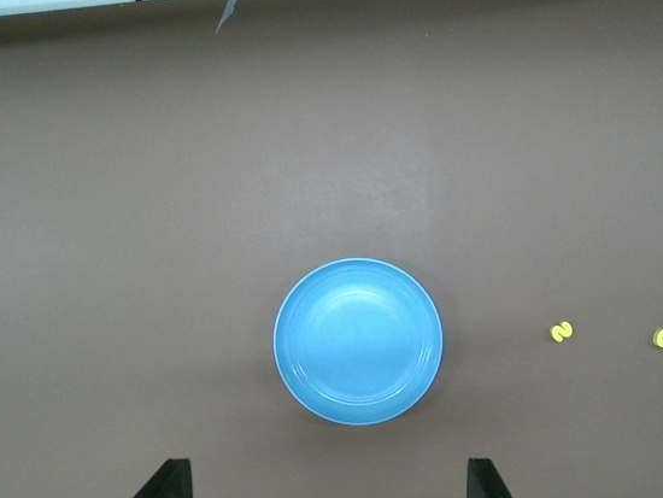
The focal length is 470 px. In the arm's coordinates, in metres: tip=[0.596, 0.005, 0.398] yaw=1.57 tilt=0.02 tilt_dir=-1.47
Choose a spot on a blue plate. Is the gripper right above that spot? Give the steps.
Blue plate: pixel (358, 332)
Where the gripper would land: (358, 314)
Offset right in the picture ≈ 0.000 m
Offset up in the picture ≈ -0.022 m
Picture right, in the arm's axes = (cos(yaw), sin(yaw)) = (cos(1.57), sin(1.57)) = (0.001, 1.000)
Picture up, in the arm's axes = (-sin(yaw), cos(yaw)) = (-1.000, 0.001)
Move = offset right * picture right + offset up * picture up = 0.000 * (0.001, 1.000) + (-0.022) * (-1.000, 0.001) = (0.022, 0.000) m
New position = tip + move = (0.596, 0.005) + (0.022, 0.000) = (0.618, 0.005) m
Length of the move = sqrt(0.022^2 + 0.000^2) = 0.022 m
Lined up (within 0.02 m)? 0.022 >= 0.02, so no
